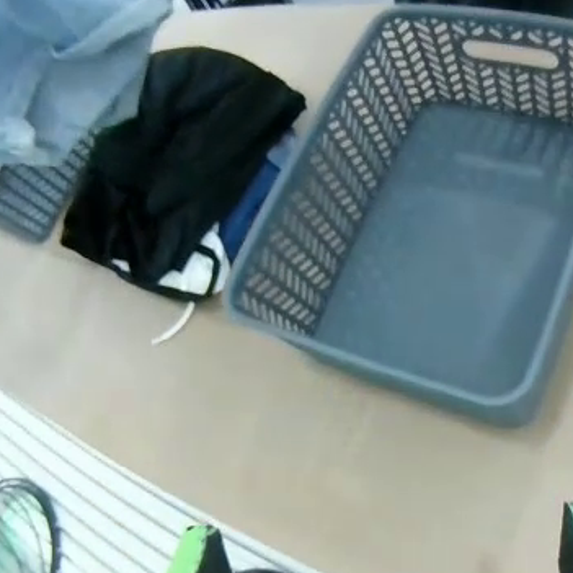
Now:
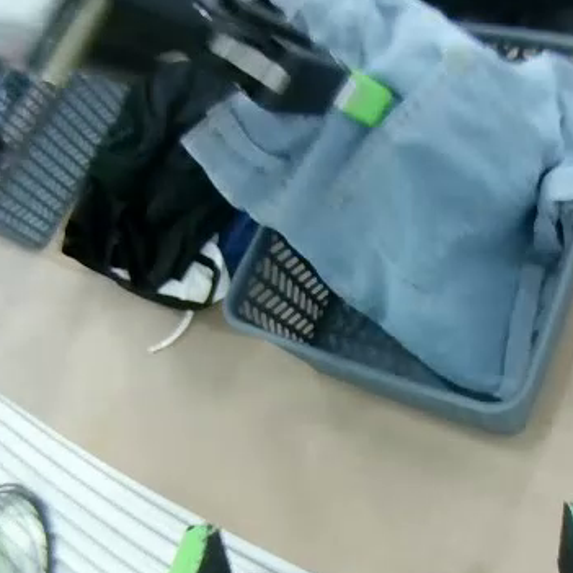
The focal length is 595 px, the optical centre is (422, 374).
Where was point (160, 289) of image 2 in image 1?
[161, 281]
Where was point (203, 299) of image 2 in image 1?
[203, 290]
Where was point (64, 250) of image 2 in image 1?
[64, 242]
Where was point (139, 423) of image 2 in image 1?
[141, 417]
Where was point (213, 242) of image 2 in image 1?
[213, 232]
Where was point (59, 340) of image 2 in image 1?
[61, 333]
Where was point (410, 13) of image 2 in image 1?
moved
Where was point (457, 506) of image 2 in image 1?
[463, 502]
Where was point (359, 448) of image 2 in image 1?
[363, 441]
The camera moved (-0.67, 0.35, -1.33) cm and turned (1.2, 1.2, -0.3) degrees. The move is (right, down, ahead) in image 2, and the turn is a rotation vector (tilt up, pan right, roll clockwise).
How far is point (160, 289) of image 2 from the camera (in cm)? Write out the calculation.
In image 1: (161, 281)
Lens distortion: too large to triangulate
Depth ≈ 52.2 cm
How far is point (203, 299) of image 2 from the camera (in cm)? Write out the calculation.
In image 1: (203, 290)
Lens distortion: too large to triangulate
Depth ≈ 52.6 cm
